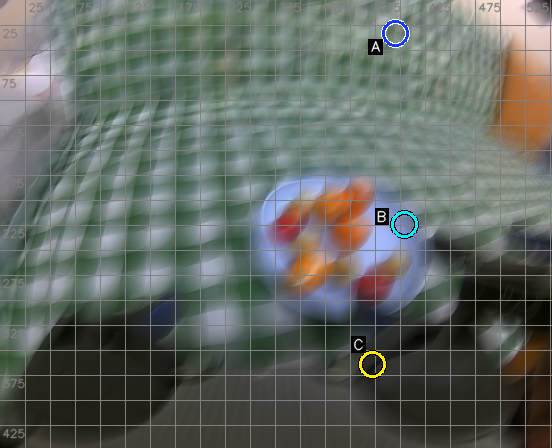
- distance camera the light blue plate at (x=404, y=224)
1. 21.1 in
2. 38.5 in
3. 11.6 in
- 3.
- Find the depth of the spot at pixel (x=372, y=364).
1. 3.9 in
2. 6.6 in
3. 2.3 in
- 3.
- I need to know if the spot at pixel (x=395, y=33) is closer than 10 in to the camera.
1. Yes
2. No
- 2.
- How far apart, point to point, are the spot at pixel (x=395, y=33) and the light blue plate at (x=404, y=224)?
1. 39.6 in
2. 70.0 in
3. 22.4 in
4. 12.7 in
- 3.
